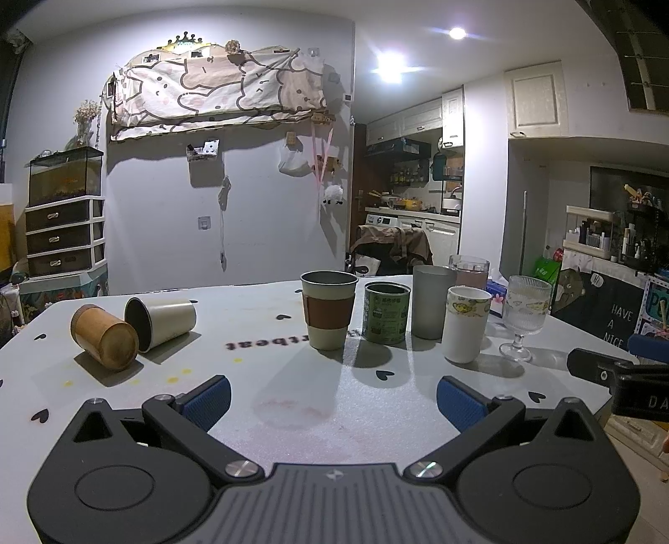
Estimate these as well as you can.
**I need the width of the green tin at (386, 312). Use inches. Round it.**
Around 3 in, I'd say.

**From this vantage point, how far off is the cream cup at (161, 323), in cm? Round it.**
40 cm, roughly.

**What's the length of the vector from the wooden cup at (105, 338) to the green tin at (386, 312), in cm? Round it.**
It comes to 40 cm.

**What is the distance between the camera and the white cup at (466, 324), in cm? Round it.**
The camera is 39 cm from the white cup at (466, 324).

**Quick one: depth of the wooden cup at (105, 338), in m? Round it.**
0.32 m from the camera.

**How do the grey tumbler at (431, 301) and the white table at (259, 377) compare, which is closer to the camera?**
The white table is in front.

